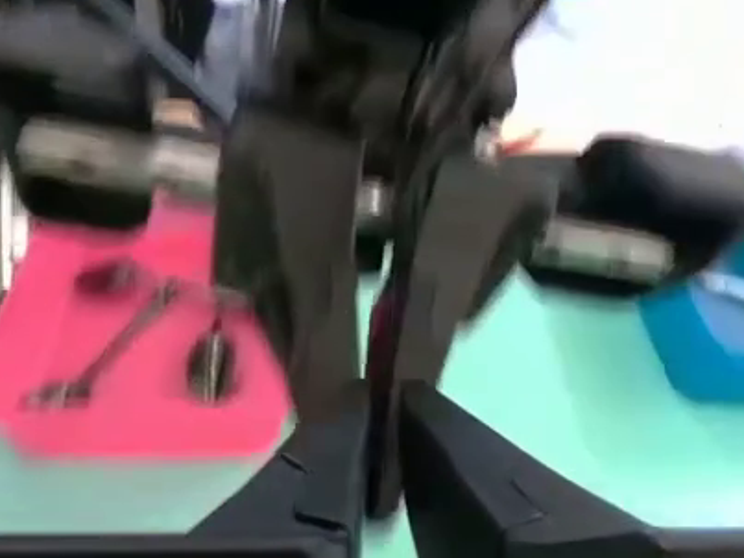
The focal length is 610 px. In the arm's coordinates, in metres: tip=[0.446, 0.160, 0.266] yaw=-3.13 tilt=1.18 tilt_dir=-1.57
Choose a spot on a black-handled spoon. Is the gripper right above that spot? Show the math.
Black-handled spoon: at (384, 340)
Going straight down, the gripper lands: below the picture
Offset right in the picture: about -0.001 m
Offset up in the picture: about 0.019 m
Picture right, in the arm's axes = (cos(yaw), sin(yaw)) = (cos(-3.13), sin(-3.13)) = (-1.000, -0.012)
Picture up, in the arm's axes = (-sin(yaw), cos(yaw)) = (0.012, -1.000)
Move = offset right * picture right + offset up * picture up = -0.001 * (-1.000, -0.012) + 0.019 * (0.012, -1.000) = (0.001, -0.019) m
Goal = tip + move = (0.446, 0.160) + (0.001, -0.019) = (0.447, 0.141) m
Length of the move = sqrt(0.001^2 + (-0.019)^2) = 0.019 m
Lined up (within 0.02 m)? 0.019 < 0.02, so yes
